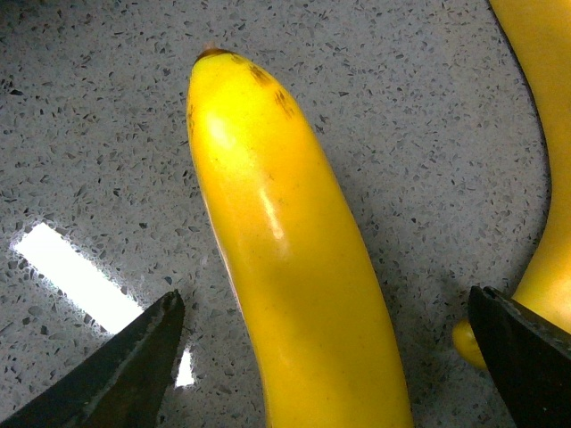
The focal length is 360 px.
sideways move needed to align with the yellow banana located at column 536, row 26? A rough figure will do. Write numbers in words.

Right three inches.

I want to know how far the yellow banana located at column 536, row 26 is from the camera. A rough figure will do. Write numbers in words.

Five inches.

